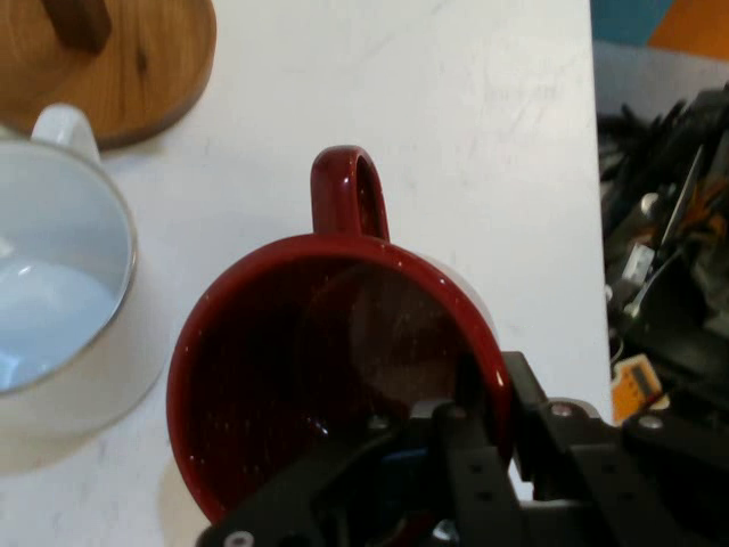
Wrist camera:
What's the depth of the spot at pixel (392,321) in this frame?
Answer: 8.9 in
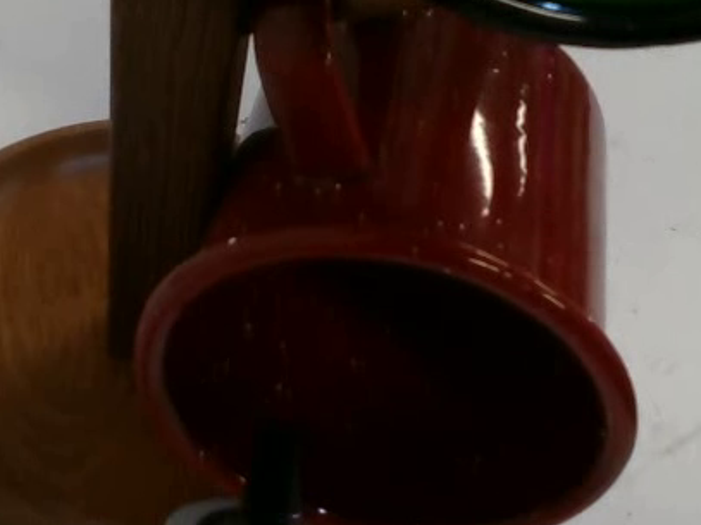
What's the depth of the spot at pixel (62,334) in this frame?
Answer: 11.0 in
